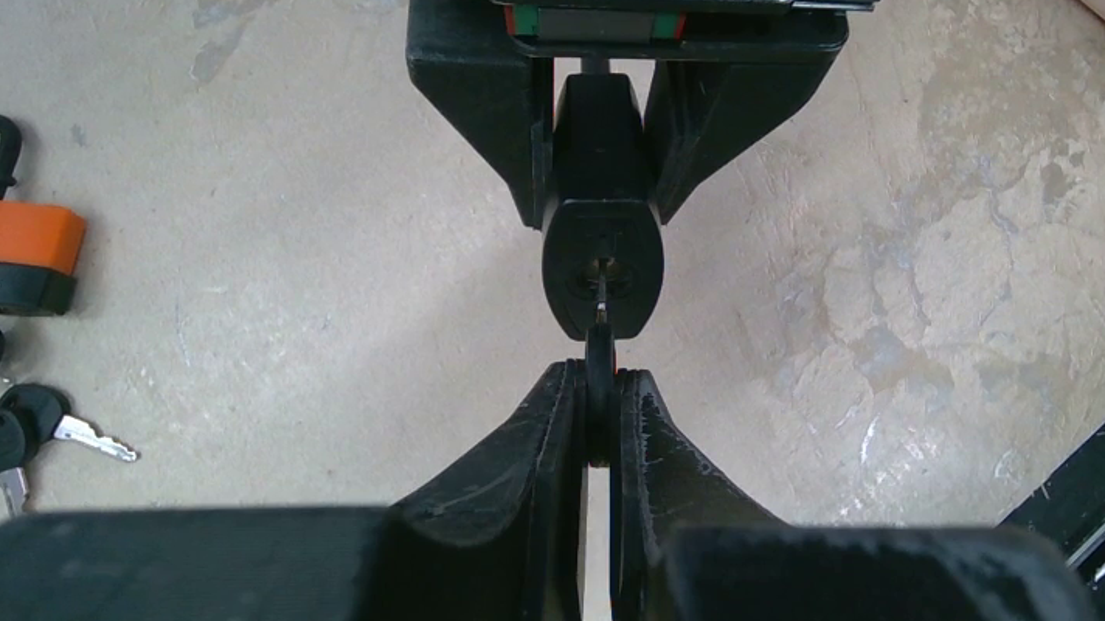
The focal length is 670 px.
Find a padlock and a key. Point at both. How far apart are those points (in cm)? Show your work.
Padlock: pixel (24, 233), depth ~ 25.5 cm
Key: pixel (6, 443), depth ~ 24.7 cm
Offset in the image plane ~ 7.9 cm
Depth offset = 25.5 - 24.7 = 0.8 cm
Distance = sqrt(offset in the image plane**2 + depth offset**2) = sqrt(7.9**2 + 0.8**2) = 7.9 cm
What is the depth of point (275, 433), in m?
0.27
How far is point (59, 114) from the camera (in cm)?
28.7
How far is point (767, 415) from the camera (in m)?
0.28
